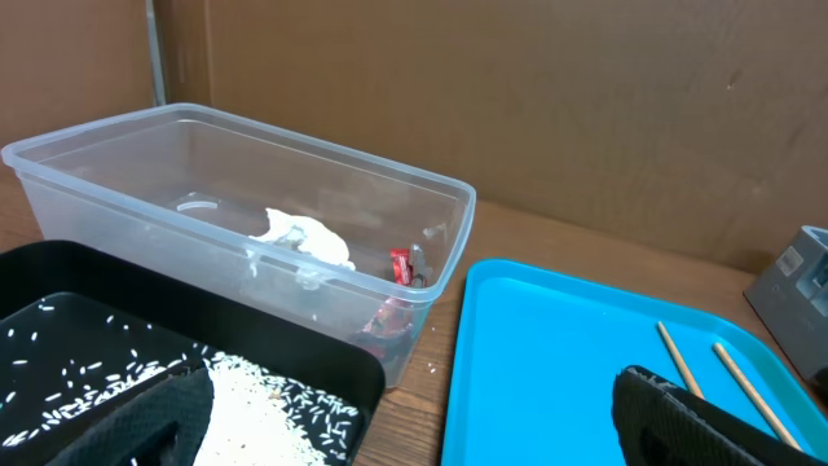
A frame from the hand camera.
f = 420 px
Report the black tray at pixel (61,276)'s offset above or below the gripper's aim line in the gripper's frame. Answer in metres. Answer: Go 0.088 metres down.
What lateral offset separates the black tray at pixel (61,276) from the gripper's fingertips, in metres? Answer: Probably 0.258 metres to the left.
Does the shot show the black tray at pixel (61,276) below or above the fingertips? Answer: The black tray at pixel (61,276) appears above the fingertips in the shot.
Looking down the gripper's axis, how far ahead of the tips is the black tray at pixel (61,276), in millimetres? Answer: About 187 millimetres, forward only.
